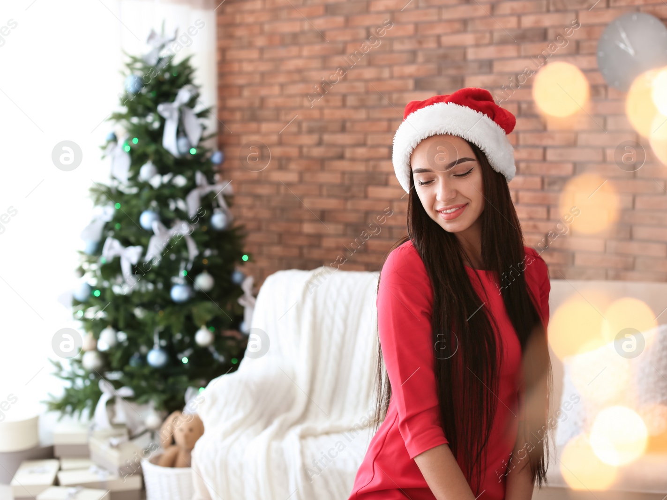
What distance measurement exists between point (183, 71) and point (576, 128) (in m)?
1.84

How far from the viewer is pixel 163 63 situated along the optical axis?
9.36 feet

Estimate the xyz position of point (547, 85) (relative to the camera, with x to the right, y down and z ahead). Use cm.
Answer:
(99, -76, 281)

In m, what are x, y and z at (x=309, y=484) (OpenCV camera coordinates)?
(-0.09, 0.83, 2.17)

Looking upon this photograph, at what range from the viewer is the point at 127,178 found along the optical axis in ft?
9.20

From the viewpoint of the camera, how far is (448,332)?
1187 millimetres

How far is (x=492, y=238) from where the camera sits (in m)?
1.29

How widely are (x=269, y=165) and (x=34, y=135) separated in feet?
4.18

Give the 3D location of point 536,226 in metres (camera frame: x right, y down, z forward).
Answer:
(0.97, -0.11, 2.91)

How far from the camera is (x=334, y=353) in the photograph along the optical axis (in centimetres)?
265

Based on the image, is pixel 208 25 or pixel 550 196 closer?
pixel 550 196

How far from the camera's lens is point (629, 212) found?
8.92ft

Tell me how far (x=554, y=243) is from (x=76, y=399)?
2344 millimetres

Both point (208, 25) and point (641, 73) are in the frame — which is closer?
point (641, 73)

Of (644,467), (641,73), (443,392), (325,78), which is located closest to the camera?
(443,392)

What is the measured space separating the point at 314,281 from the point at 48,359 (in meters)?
1.33

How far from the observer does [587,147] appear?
277 cm

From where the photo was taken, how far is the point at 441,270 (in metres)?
1.22

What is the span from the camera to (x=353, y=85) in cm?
333

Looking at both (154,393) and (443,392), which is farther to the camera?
(154,393)

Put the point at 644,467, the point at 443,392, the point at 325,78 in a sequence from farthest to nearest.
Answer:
the point at 325,78, the point at 644,467, the point at 443,392

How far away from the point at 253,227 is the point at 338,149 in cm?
75

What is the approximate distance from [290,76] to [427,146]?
2.47m
